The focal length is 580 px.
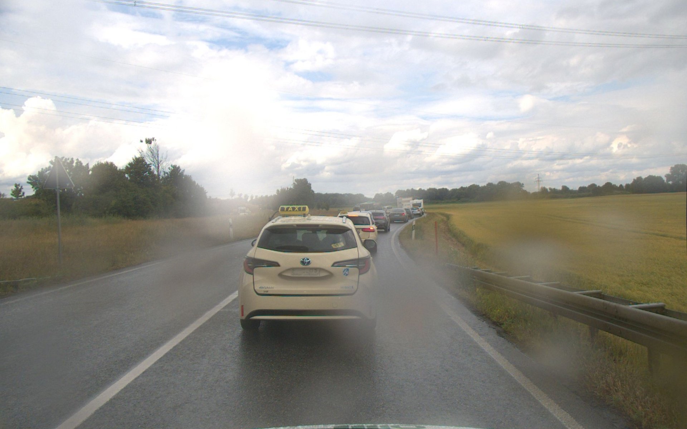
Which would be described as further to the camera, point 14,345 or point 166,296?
point 166,296

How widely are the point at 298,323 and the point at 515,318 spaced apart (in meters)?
3.09

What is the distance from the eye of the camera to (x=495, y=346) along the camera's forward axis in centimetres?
676

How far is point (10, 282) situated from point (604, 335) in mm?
12682

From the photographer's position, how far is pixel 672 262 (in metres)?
20.6

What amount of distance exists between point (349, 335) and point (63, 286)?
7765 mm

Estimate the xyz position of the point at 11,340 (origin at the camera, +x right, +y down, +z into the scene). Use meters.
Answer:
(-4.04, 1.49, 6.93)

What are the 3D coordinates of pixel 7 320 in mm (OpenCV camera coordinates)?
(-4929, 1503, 8340)

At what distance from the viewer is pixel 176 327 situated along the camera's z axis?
7.73m

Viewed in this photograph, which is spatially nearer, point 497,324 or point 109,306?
point 497,324

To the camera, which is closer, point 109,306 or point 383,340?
point 383,340

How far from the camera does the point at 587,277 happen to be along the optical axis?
53.2 feet

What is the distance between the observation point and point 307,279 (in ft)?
21.4

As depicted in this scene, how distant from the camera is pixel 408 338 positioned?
6778 millimetres

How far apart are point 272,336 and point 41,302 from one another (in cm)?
543

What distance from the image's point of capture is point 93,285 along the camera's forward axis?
12039 mm

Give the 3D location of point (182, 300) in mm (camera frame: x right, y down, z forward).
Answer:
(-2903, 1478, 10062)

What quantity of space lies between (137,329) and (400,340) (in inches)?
135

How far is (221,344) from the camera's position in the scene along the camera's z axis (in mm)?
6611

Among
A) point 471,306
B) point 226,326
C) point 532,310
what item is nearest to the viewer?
point 226,326

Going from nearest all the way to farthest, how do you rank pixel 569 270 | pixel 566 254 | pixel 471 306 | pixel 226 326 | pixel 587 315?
pixel 587 315, pixel 226 326, pixel 471 306, pixel 569 270, pixel 566 254

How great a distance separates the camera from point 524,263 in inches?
836

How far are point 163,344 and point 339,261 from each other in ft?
7.27
